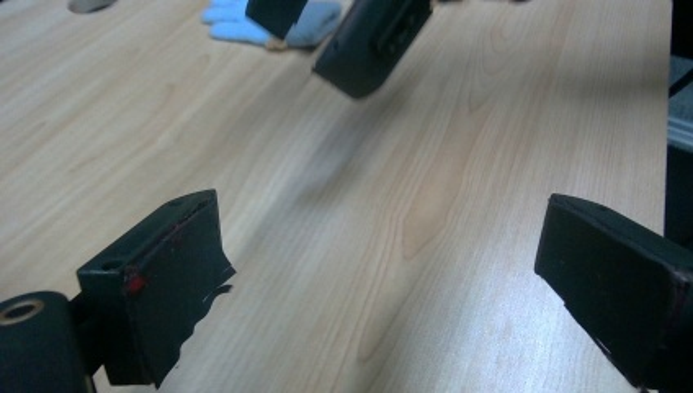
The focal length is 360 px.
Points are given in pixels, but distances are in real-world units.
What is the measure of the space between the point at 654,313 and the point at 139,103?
1.033ft

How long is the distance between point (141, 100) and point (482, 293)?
278mm

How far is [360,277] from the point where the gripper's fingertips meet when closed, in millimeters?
87

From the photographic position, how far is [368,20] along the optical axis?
0.113m

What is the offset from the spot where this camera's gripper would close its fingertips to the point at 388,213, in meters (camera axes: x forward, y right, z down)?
(0.100, 0.015, 0.003)

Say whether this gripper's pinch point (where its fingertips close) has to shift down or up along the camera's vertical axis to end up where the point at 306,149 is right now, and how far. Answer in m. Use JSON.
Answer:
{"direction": "up", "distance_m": 0.040}

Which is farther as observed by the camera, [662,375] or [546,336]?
[546,336]

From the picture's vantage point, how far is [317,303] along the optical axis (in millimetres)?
185

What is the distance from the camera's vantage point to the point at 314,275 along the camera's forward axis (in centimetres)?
19.3

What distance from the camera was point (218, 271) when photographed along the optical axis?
0.293 feet

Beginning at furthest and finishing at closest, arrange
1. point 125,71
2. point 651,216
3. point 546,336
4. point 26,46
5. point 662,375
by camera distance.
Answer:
point 26,46, point 125,71, point 651,216, point 546,336, point 662,375

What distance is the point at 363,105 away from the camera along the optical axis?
265mm

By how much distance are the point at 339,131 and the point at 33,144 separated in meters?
0.220

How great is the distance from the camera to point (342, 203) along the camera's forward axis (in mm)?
218

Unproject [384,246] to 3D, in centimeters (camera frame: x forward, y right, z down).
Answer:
(20.2, 2.2, 2.8)

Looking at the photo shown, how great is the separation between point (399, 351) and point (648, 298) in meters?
0.126

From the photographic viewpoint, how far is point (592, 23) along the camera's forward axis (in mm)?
317

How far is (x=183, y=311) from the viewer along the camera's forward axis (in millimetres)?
76

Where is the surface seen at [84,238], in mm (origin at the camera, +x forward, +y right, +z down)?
(210, -156, 25)

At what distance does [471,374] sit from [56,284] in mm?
223

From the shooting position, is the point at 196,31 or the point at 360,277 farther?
the point at 196,31

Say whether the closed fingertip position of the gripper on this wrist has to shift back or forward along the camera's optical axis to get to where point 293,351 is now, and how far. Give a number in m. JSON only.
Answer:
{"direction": "forward", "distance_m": 0.059}

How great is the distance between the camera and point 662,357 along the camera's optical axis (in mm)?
61

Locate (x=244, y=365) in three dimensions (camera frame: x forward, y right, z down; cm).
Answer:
(16.9, -4.9, 8.1)

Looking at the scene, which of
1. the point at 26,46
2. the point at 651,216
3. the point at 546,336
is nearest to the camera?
the point at 546,336

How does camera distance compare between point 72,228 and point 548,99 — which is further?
point 548,99

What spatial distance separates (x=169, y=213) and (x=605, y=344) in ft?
0.318
